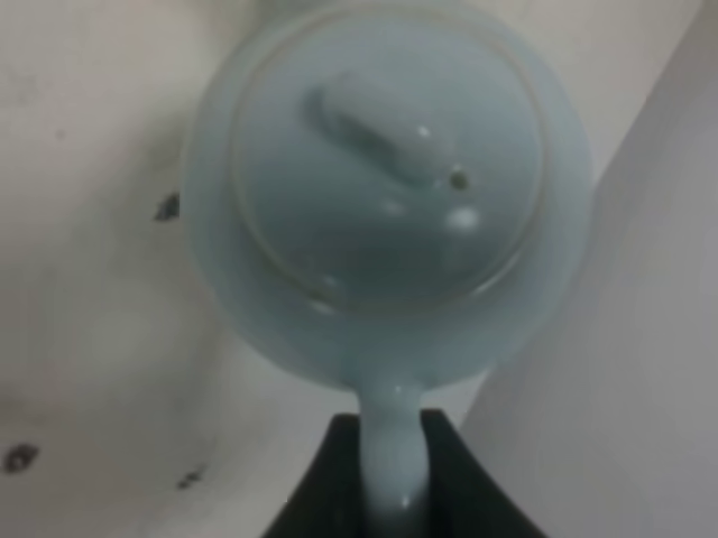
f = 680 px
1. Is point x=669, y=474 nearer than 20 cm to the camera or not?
no
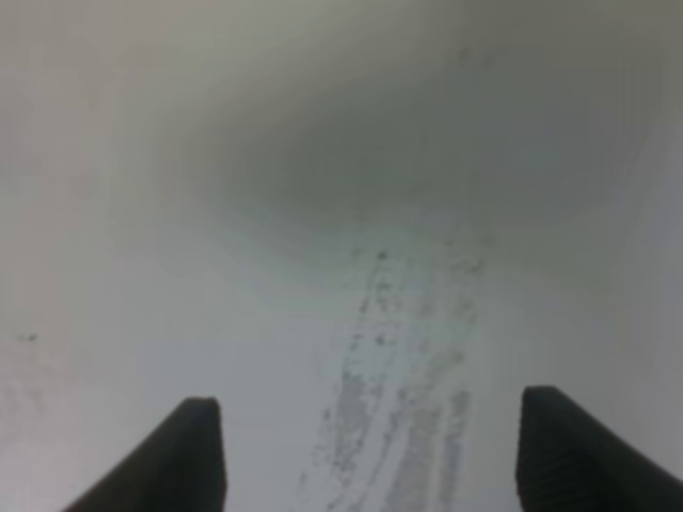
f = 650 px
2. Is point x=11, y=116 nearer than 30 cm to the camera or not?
yes
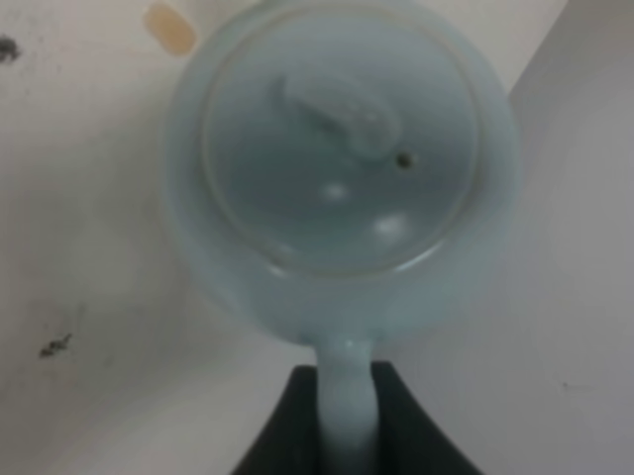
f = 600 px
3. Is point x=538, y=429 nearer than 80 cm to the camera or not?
yes
